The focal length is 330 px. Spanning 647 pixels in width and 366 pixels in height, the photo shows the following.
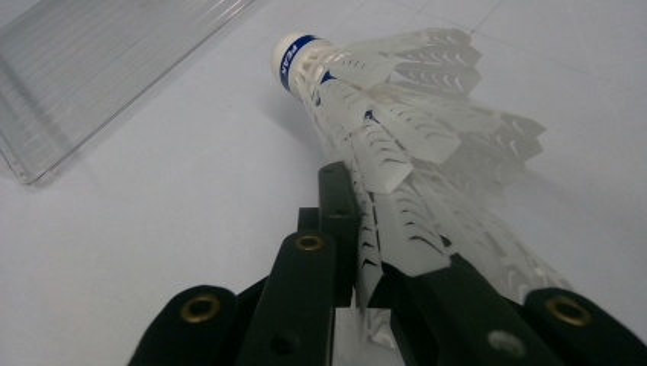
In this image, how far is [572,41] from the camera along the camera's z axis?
0.146m

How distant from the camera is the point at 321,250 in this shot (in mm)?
70

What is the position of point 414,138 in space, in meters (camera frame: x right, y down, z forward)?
(0.028, -0.014, 0.102)

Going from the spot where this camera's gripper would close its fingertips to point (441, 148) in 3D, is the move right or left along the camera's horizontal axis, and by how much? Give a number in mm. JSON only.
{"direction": "right", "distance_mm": 27}

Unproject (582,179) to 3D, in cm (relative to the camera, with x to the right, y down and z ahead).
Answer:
(9.4, -0.1, 12.0)

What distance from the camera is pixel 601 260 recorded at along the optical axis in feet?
0.351

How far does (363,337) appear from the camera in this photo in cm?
9.2

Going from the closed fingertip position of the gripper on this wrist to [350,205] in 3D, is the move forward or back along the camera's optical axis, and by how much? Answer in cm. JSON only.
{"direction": "back", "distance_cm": 2.9}

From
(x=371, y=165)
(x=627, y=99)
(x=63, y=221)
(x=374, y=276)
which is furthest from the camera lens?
(x=63, y=221)

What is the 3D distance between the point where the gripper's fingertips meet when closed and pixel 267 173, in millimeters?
48

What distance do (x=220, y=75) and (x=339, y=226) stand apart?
135 millimetres

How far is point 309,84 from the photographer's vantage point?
12.4 cm

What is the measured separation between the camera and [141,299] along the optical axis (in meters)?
0.131

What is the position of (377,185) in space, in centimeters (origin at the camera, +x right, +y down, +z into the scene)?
(1.5, 0.1, 9.0)

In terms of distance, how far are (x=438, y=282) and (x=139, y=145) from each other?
16.1cm

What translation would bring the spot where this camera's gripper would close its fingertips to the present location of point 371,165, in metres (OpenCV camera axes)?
(0.005, -0.011, -0.018)

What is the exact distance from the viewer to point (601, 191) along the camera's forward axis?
116 mm

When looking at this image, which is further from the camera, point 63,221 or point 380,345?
point 63,221

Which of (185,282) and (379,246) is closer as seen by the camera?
(379,246)

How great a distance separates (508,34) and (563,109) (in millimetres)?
47

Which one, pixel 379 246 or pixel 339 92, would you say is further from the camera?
pixel 339 92

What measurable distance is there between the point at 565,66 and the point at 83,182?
23.0cm

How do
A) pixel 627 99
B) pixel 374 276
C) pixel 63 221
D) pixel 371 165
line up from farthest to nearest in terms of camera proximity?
pixel 63 221 > pixel 627 99 > pixel 371 165 > pixel 374 276

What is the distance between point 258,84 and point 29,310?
0.464 ft

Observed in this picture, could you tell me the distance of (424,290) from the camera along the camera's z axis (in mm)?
60

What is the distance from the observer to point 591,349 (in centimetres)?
4.9

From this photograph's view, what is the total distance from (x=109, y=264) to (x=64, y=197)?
0.050 meters
